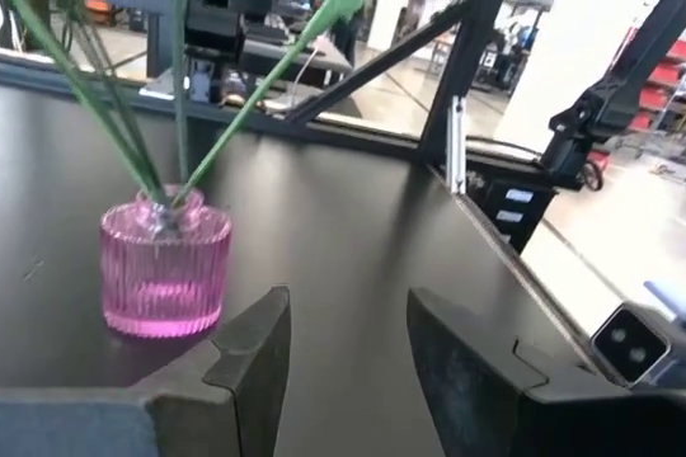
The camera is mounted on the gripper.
[INFO] required lateral move for the ribbed pink vase: left
[INFO] gripper advance to level with the ribbed pink vase (centimetres): 9.7
